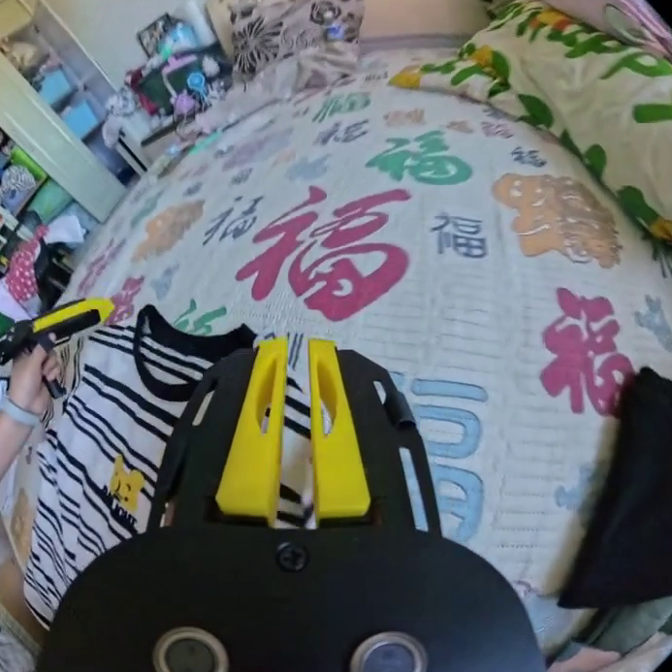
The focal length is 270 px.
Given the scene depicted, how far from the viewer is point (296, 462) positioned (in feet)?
0.709

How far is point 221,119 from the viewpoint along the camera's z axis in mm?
764

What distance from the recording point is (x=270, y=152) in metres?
0.519

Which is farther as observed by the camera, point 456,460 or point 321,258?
point 321,258

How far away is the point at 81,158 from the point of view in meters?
1.341

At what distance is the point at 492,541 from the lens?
0.154 meters

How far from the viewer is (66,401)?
319 mm

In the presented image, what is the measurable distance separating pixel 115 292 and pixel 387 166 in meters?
0.582

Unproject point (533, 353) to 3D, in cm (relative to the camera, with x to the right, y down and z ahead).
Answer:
(17.9, 1.3, 21.2)

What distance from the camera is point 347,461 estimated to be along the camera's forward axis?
69 millimetres

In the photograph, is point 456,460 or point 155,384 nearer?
point 456,460

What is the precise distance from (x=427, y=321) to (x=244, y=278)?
0.767 ft

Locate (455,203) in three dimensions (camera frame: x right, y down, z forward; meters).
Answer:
(0.158, -0.169, 0.314)

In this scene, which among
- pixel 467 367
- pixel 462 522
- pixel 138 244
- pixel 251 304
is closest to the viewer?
pixel 462 522

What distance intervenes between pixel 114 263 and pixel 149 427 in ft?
1.698

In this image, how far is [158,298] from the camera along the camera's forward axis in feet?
1.263

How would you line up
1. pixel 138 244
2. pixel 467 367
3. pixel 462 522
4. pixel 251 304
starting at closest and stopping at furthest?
pixel 462 522
pixel 467 367
pixel 251 304
pixel 138 244

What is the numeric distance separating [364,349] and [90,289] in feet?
2.437

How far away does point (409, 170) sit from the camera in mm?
365

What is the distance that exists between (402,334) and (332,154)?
0.385 m

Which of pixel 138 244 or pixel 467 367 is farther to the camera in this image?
pixel 138 244

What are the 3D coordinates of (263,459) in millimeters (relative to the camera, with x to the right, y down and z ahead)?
(-19, 33, 67)

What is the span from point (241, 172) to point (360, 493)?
634 millimetres
